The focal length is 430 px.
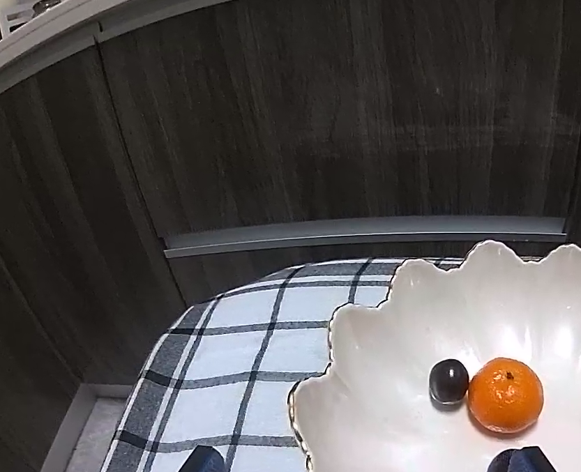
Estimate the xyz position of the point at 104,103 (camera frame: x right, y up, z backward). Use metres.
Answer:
(-0.254, 0.191, -0.530)

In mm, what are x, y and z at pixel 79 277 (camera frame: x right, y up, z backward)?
(-381, -53, -708)

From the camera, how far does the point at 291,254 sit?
608 mm

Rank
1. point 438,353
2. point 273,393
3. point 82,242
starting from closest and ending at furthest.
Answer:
point 438,353
point 273,393
point 82,242

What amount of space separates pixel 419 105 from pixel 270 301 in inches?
11.26

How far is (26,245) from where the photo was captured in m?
0.687

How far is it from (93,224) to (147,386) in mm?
418

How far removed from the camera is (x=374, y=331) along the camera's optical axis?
25.1cm

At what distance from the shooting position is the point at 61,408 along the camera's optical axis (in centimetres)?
81.8

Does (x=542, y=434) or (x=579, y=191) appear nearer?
(x=542, y=434)

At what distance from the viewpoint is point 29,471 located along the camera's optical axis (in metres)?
0.665

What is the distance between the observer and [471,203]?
1.717 ft

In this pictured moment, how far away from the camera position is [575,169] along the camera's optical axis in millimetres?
461

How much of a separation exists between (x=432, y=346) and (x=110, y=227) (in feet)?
1.782

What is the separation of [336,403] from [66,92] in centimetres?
55.4

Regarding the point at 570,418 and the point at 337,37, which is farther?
the point at 337,37

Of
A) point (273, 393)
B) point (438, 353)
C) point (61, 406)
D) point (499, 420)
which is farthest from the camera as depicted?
point (61, 406)

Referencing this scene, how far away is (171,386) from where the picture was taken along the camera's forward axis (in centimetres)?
30.5

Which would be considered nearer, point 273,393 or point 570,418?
point 570,418

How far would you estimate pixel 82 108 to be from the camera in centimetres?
53.8

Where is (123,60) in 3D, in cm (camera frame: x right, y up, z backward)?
(-21.9, 23.6, -49.7)

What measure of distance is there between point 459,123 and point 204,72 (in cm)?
30.8

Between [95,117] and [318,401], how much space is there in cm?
51.2
